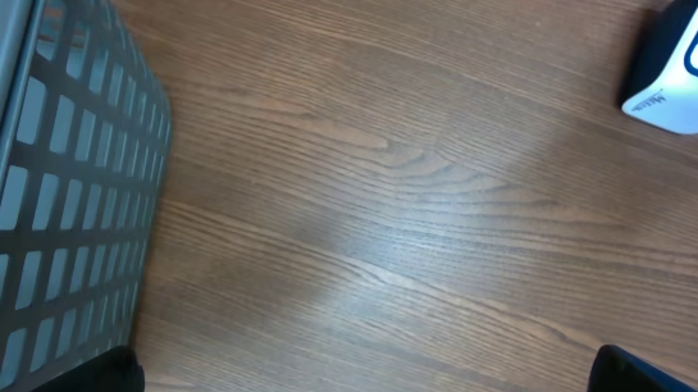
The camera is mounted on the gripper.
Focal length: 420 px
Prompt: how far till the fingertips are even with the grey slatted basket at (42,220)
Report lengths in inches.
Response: The approach-axis offset between the TCP and the grey slatted basket at (42,220) is 3.6 inches.

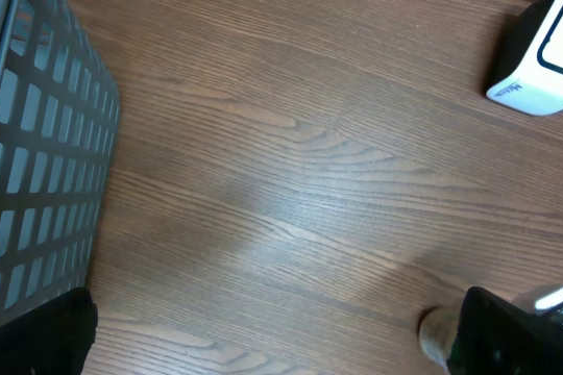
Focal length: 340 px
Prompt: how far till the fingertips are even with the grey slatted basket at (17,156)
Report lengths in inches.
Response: The approach-axis offset between the TCP and the grey slatted basket at (17,156) is 3.8 inches.

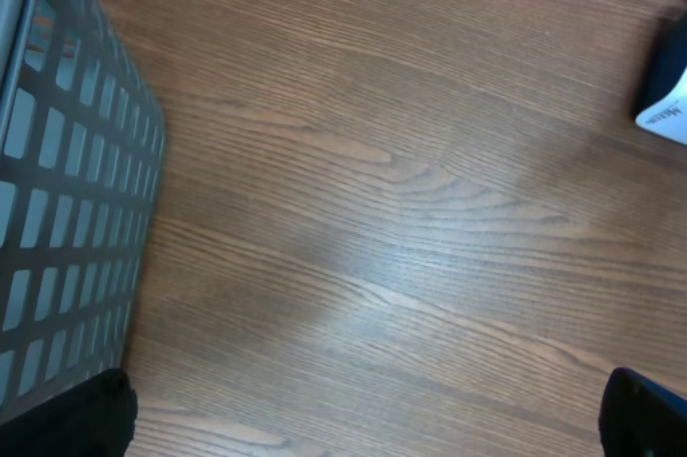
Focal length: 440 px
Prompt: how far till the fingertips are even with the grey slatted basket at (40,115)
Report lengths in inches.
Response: The approach-axis offset between the TCP and the grey slatted basket at (40,115) is 4.1 inches.

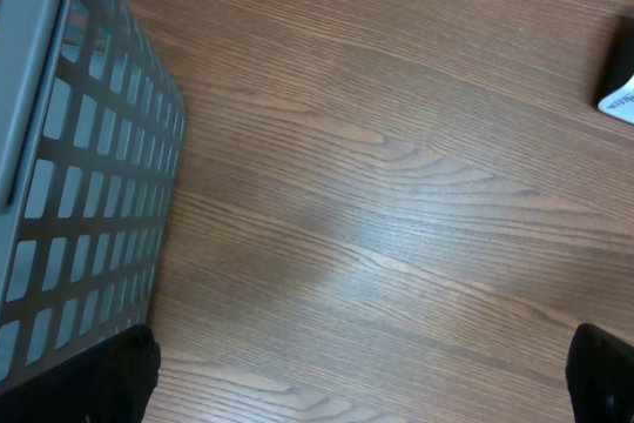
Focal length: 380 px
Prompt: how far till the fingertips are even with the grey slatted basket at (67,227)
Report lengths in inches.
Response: The approach-axis offset between the TCP and the grey slatted basket at (67,227) is 3.6 inches.

